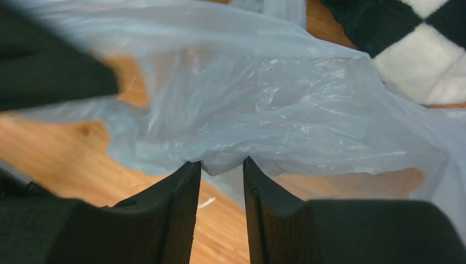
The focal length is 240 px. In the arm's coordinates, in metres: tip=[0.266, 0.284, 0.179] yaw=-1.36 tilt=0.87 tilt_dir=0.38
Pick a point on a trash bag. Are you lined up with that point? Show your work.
Trash bag: at (266, 93)
Going straight down, the gripper lands at: (221, 161)
Offset right in the picture ≈ 0.026 m
Offset up in the picture ≈ 0.047 m
Picture right, in the arm's axes = (cos(yaw), sin(yaw)) = (cos(-1.36), sin(-1.36)) = (0.209, -0.978)
Picture up, in the arm's axes = (-sin(yaw), cos(yaw)) = (0.978, 0.209)
Move = offset right × picture right + offset up × picture up = 0.026 × (0.209, -0.978) + 0.047 × (0.978, 0.209) = (0.051, -0.016) m
Goal = tip + move = (0.266, 0.284) + (0.051, -0.016) = (0.317, 0.268) m
Length of the move = √(0.051² + (-0.016)²) = 0.053 m
Lined up (within 0.02 m)? 0.053 ≥ 0.02, so no
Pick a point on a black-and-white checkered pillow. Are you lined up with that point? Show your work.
Black-and-white checkered pillow: at (408, 31)
Going straight down, the gripper lands at: (221, 161)
Offset right in the picture ≈ 0.134 m
Offset up in the picture ≈ 0.096 m
Picture right, in the arm's axes = (cos(yaw), sin(yaw)) = (cos(-1.36), sin(-1.36)) = (0.209, -0.978)
Picture up, in the arm's axes = (-sin(yaw), cos(yaw)) = (0.978, 0.209)
Move = offset right × picture right + offset up × picture up = 0.134 × (0.209, -0.978) + 0.096 × (0.978, 0.209) = (0.122, -0.111) m
Goal = tip + move = (0.266, 0.284) + (0.122, -0.111) = (0.388, 0.173) m
Length of the move = √(0.122² + (-0.111)²) = 0.165 m
Lined up (within 0.02 m)? 0.165 ≥ 0.02, so no
